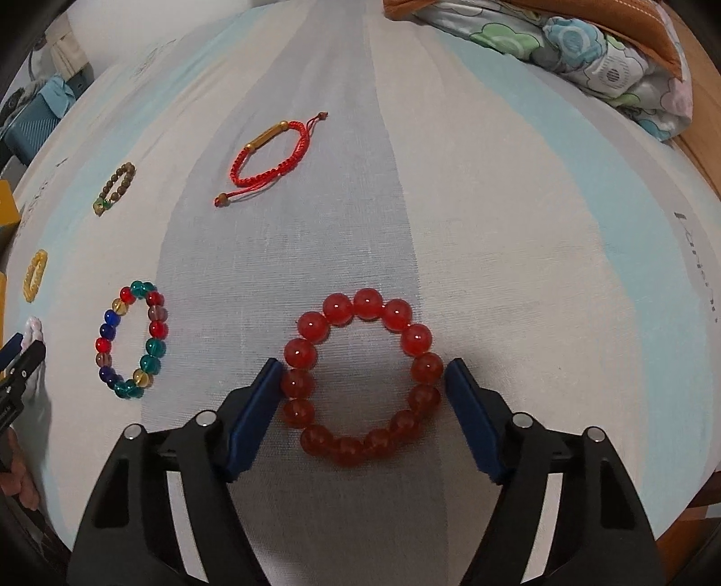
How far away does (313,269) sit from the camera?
133 mm

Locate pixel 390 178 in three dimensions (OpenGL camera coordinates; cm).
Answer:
(1.4, 7.0, -15.8)

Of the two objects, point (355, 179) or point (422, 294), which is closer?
point (422, 294)

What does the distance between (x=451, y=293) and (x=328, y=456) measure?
0.300ft

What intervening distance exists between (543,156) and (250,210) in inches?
9.03

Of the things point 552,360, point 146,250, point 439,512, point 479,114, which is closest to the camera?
point 439,512

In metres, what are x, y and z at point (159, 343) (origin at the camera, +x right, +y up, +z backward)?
(-0.107, -0.025, -0.112)

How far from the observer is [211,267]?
0.133 metres

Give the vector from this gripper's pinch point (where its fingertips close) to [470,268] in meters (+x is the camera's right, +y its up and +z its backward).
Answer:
(0.051, 0.049, -0.005)

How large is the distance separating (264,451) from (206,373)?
0.046 meters

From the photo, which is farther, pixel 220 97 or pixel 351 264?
pixel 220 97

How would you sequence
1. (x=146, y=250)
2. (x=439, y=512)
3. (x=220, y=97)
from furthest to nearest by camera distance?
(x=220, y=97)
(x=146, y=250)
(x=439, y=512)

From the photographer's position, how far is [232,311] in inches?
4.87

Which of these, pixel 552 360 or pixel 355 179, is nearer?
pixel 552 360

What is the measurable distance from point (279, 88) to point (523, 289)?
296 millimetres

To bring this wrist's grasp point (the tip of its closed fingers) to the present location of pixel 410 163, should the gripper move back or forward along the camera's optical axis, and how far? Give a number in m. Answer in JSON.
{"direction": "forward", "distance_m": 0.035}

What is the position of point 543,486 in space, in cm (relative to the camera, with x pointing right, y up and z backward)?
(4.0, -4.4, -4.3)

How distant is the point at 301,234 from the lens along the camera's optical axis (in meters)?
0.141

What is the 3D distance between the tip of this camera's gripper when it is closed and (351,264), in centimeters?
5.2

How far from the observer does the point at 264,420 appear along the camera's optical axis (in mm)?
83

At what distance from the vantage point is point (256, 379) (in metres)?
0.090

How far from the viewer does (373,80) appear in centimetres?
22.9

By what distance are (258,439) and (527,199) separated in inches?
7.70

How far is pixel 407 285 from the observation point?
130mm

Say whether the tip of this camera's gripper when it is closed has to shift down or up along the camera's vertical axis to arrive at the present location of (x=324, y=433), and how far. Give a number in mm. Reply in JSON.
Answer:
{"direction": "down", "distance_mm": 19}

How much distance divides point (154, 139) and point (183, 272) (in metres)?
0.215

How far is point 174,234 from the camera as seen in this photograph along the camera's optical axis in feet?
0.465
